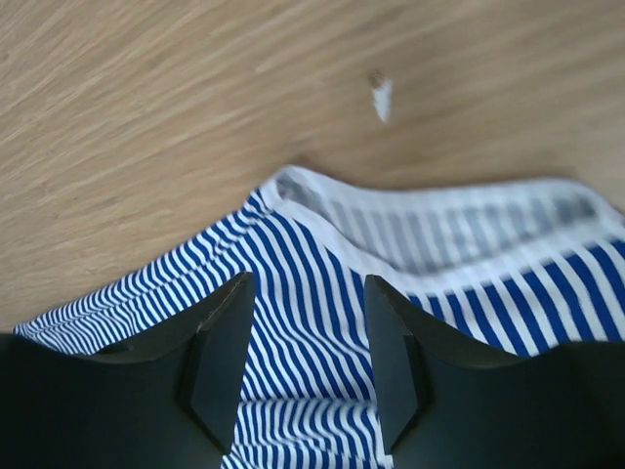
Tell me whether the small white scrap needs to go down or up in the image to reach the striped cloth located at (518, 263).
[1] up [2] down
2

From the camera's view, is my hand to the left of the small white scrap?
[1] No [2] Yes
2

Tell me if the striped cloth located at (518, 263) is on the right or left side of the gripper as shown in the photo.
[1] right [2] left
1

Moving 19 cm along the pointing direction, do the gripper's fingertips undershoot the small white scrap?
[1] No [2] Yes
1

